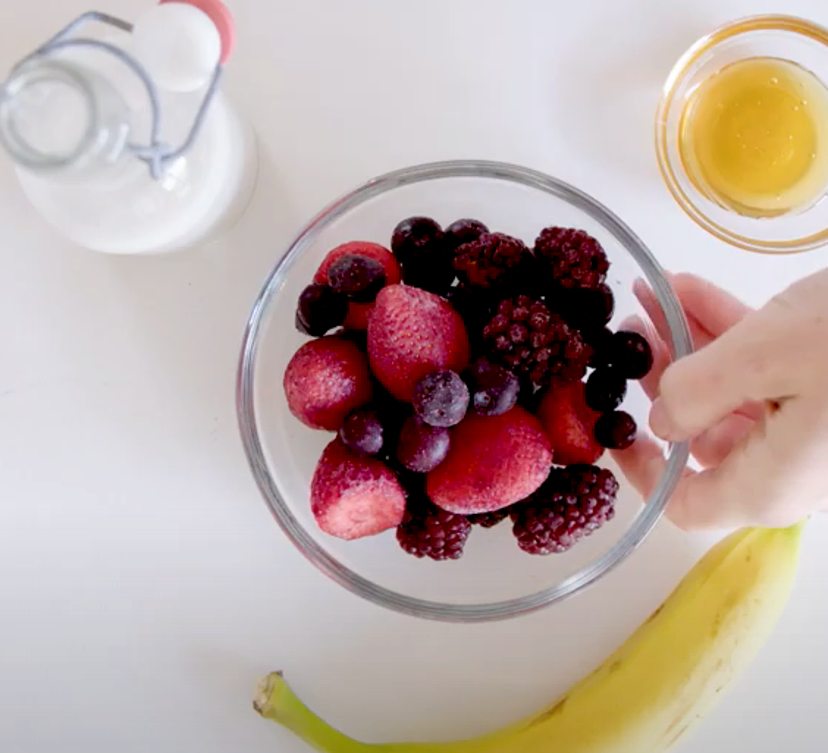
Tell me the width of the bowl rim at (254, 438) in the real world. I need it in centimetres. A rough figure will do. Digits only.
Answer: 14
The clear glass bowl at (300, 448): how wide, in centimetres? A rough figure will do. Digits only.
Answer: 13
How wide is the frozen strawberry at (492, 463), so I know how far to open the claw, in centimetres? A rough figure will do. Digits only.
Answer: 3
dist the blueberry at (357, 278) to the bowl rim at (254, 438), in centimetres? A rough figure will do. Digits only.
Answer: 6
